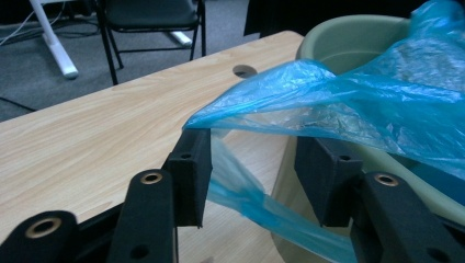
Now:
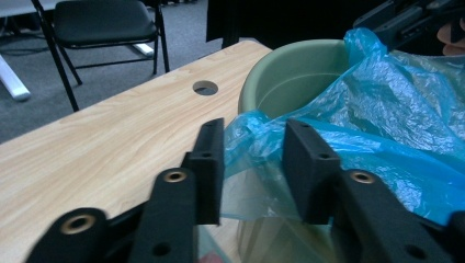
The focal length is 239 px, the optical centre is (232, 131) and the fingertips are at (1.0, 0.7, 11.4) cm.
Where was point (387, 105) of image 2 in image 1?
[443, 72]
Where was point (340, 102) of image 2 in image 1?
[394, 68]
